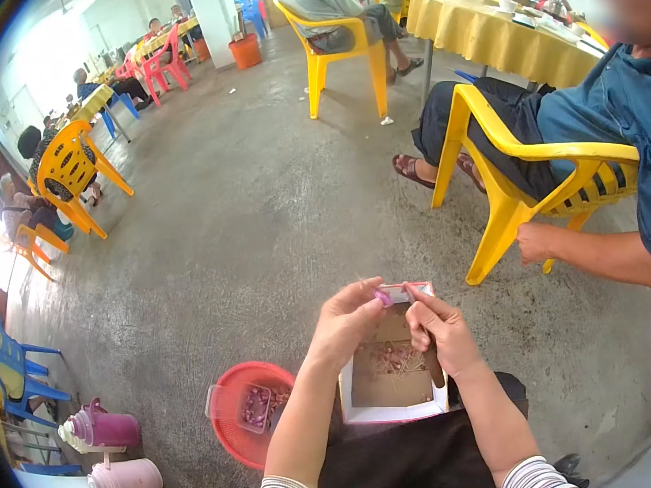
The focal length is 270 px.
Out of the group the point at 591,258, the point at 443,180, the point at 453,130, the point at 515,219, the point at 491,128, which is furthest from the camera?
the point at 443,180

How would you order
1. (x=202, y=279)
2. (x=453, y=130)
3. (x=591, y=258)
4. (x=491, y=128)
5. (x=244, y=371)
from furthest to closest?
(x=202, y=279) → (x=244, y=371) → (x=453, y=130) → (x=491, y=128) → (x=591, y=258)

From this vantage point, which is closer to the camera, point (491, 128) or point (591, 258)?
point (591, 258)

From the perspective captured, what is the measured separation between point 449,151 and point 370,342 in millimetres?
664

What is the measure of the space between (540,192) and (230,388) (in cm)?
103.3

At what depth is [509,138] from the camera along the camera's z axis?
15.78 inches

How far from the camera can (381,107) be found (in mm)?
1333

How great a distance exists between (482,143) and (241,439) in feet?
3.808

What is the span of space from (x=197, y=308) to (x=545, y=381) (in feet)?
4.451

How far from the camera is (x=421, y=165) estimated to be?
1055mm

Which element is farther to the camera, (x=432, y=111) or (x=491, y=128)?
(x=432, y=111)

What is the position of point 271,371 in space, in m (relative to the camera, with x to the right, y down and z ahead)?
(-0.173, 0.378, 0.744)

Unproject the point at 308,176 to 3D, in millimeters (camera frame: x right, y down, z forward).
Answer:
(-82, -313, 1238)

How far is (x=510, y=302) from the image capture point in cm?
78.7

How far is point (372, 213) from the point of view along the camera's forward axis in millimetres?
1069

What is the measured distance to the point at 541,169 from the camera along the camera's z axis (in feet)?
1.460

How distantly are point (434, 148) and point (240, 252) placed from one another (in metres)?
0.847

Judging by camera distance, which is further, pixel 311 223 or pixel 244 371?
pixel 311 223

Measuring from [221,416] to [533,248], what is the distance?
38.28 inches

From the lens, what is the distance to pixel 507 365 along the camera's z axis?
68.1 centimetres

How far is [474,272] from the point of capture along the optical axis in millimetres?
804

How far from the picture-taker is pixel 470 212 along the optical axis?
0.993 m

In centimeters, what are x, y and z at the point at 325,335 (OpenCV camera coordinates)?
(-0.3, 11.7, 33.7)
